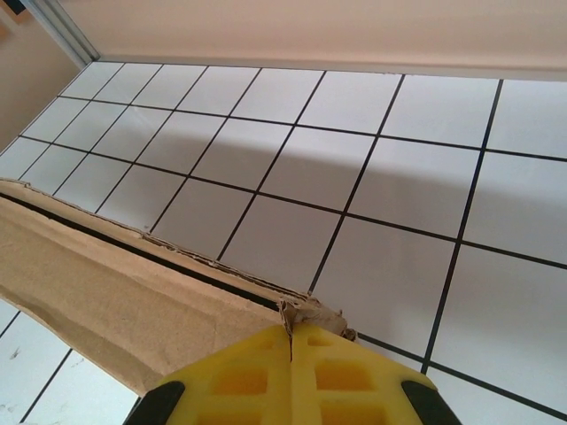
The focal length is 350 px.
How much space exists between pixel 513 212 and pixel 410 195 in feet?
0.267

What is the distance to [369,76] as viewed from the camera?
0.419 m

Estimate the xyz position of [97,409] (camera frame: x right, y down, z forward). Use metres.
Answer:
(-0.159, 0.165, 0.295)

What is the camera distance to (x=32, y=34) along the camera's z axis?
642 millimetres

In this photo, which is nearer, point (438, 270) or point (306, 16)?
point (438, 270)

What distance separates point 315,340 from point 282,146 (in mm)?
337

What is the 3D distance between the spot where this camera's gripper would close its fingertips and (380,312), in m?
0.197

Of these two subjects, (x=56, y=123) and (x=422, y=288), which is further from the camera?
(x=56, y=123)

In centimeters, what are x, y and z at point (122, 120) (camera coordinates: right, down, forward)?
(-24.4, -14.5, 52.9)

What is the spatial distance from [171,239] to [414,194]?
25.0 centimetres

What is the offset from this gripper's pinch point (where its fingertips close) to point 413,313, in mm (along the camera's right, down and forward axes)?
(96, 40, 171)

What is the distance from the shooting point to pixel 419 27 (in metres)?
0.389

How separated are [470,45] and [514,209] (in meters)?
0.206

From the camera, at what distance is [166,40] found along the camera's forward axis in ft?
1.936

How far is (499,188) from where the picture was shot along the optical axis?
0.297 meters

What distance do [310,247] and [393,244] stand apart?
73 millimetres

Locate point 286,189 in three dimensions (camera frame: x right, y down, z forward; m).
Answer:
(0.003, -0.027, 0.364)

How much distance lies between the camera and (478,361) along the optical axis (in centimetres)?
23.5

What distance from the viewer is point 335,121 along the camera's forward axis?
1.299 feet

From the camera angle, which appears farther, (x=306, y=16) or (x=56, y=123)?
(x=56, y=123)

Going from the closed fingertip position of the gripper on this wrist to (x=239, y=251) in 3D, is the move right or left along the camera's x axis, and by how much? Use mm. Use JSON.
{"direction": "left", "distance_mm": 44}

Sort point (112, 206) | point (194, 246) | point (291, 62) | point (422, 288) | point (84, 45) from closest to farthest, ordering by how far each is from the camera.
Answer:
1. point (422, 288)
2. point (194, 246)
3. point (112, 206)
4. point (291, 62)
5. point (84, 45)

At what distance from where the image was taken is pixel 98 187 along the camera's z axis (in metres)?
0.460

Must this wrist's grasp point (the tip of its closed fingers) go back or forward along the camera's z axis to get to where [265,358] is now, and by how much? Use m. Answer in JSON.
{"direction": "back", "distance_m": 0.021}

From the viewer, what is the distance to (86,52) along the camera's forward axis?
0.707 metres

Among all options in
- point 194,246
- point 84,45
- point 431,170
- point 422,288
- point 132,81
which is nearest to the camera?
point 422,288

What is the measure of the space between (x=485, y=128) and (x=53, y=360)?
471 mm
